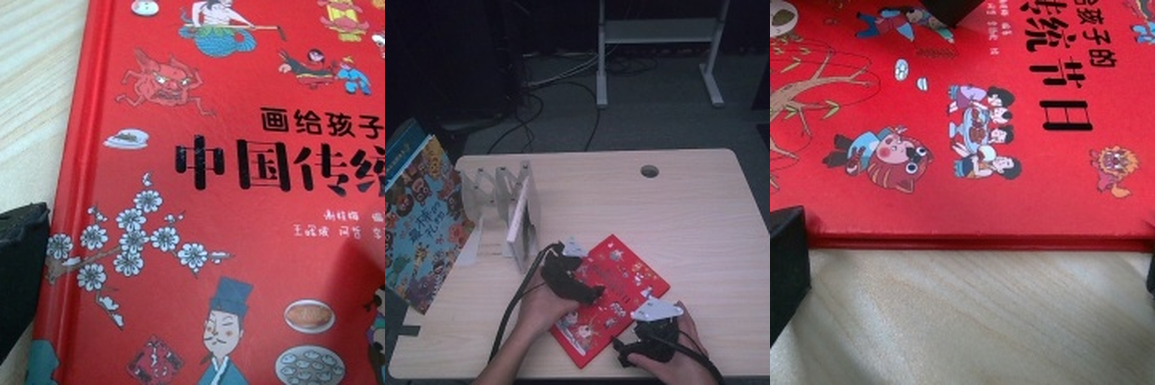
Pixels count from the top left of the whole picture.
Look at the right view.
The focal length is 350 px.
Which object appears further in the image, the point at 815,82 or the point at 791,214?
the point at 815,82

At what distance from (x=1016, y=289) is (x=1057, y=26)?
9.8 centimetres

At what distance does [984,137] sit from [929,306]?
0.169 feet

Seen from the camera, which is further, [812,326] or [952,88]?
[952,88]

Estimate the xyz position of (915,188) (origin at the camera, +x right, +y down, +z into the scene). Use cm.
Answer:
(-1.3, -0.1, 9.7)

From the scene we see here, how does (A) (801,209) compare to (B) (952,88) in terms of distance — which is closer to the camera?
(A) (801,209)

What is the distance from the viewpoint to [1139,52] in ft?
0.417

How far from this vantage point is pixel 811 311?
0.291 feet

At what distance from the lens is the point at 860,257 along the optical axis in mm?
96

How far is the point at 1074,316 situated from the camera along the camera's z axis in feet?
0.304

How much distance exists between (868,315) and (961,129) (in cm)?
5.9

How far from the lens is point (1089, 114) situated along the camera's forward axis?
112 mm

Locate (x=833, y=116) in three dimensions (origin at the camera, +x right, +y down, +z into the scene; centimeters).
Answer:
(-4.1, -2.4, 10.7)

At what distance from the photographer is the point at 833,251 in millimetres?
97

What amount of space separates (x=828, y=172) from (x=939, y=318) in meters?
0.051

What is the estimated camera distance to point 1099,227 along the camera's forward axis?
0.095 metres

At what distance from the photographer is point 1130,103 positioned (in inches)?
4.55

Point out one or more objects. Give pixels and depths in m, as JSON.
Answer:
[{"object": "red book", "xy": [925, 120], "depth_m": 0.108}]
